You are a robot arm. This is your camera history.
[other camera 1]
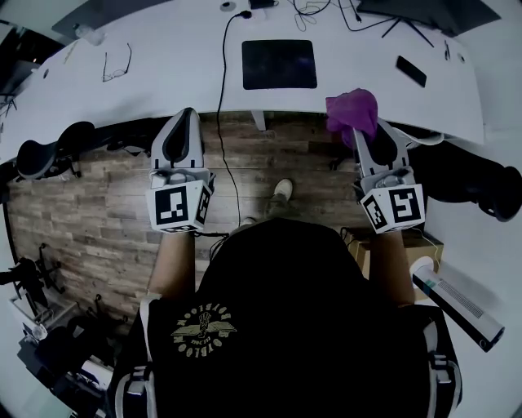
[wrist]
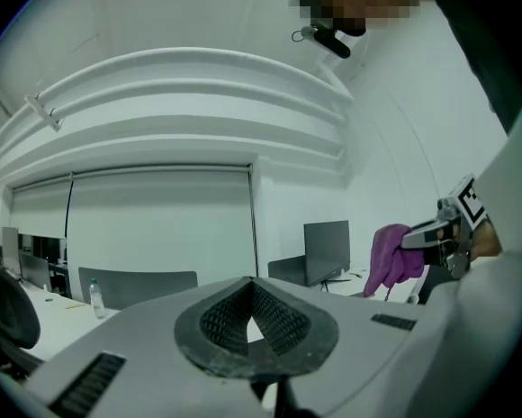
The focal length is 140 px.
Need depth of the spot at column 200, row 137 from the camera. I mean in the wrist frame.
90.0 cm
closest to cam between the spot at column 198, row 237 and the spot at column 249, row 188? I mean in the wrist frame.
the spot at column 198, row 237
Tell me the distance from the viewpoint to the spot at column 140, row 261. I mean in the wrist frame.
73.5 cm
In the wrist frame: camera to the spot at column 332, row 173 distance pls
133.5 cm
